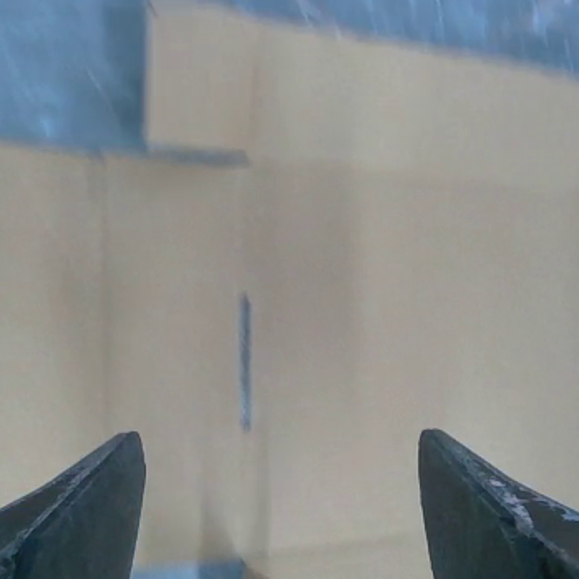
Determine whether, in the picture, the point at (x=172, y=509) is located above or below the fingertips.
below
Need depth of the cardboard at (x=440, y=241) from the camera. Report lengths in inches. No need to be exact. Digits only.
13
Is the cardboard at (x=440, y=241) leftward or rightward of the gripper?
right
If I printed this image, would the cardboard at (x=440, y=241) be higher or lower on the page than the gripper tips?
higher
